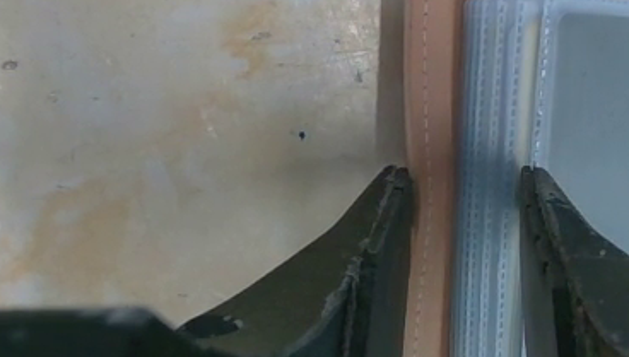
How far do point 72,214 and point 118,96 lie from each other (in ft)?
0.074

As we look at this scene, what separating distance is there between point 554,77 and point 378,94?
0.121ft

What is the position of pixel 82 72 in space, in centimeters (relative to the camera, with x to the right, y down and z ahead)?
(-4.0, -1.9, 14.0)

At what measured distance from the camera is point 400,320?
0.124m

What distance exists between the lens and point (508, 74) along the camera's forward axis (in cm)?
14.1

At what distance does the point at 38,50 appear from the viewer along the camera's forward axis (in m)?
0.137

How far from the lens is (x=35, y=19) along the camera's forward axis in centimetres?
13.6

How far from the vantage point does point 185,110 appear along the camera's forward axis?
0.478ft

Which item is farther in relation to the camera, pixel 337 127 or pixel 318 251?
pixel 337 127

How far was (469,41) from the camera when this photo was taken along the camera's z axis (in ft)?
0.478

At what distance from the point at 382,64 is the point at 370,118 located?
0.46 inches

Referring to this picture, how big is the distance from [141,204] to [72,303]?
0.83 inches

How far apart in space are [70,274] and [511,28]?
0.308ft

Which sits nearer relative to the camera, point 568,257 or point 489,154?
point 568,257

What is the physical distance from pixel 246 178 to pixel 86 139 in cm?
3.0

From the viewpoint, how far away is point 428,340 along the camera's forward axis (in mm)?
162

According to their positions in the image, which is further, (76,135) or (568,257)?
(76,135)

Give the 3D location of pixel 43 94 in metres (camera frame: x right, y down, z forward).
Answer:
(-0.046, -0.015, 0.139)

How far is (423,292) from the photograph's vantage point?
0.159m

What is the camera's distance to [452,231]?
156mm

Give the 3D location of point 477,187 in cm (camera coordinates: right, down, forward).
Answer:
(3.3, 0.2, 14.8)
